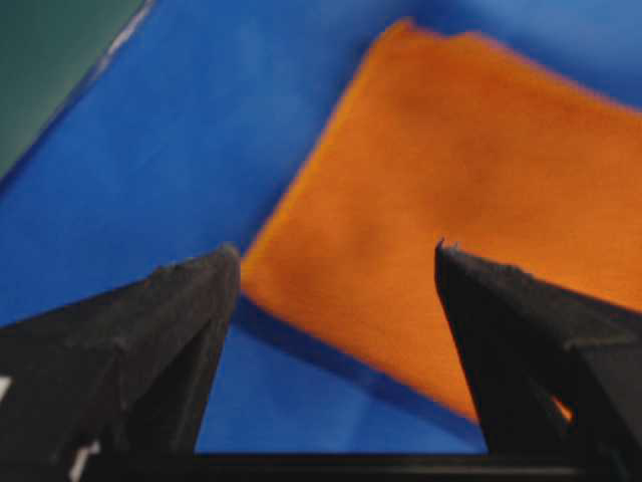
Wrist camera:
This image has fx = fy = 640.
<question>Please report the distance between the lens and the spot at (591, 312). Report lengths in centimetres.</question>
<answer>It's about 11 centimetres away.</answer>
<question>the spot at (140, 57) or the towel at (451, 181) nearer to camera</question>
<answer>That's the towel at (451, 181).</answer>
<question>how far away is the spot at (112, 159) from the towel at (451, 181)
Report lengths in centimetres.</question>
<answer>The distance is about 14 centimetres.</answer>
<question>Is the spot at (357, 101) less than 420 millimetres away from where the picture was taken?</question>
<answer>yes</answer>
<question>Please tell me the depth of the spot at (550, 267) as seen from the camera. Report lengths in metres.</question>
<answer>0.24 metres from the camera.</answer>
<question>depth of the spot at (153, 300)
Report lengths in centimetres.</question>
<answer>Somewhere near 12 centimetres.</answer>
